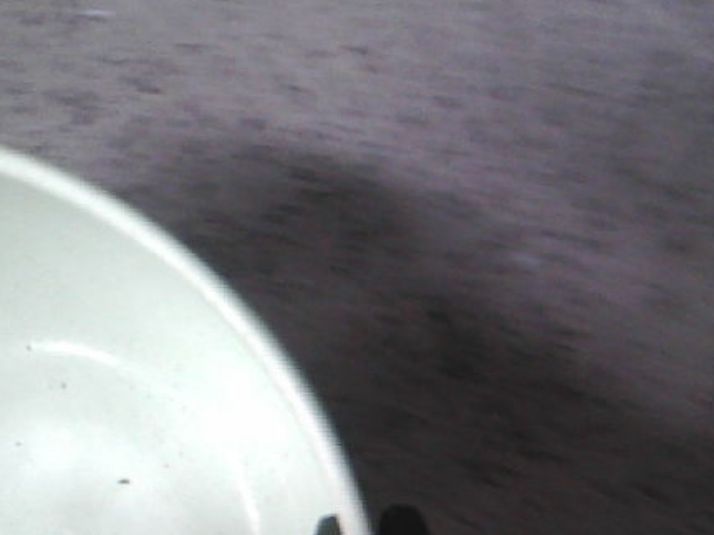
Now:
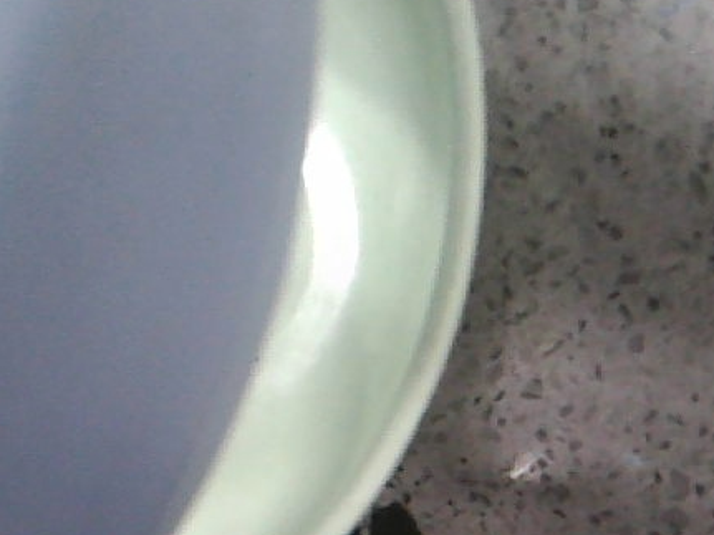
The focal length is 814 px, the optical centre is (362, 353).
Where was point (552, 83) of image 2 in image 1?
hidden
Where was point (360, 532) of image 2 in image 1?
on the gripper
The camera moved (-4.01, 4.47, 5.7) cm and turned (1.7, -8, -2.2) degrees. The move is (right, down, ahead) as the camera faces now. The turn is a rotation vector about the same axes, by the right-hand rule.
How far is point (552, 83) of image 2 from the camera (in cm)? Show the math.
Match in image 1: hidden, so can't triangulate
Depth ≈ 13.7 cm
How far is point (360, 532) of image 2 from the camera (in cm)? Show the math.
Match in image 1: it moves with the camera, so can't triangulate
Depth ≈ 10.5 cm
